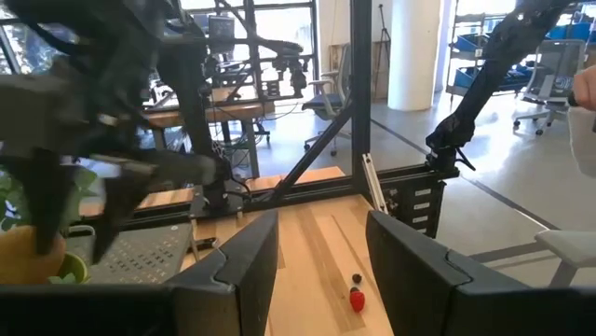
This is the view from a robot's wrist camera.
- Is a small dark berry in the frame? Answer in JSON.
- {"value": true}
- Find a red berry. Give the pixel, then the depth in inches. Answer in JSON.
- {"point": [358, 299], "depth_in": 17.7}
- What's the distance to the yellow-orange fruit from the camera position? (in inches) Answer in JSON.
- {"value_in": 9.6}
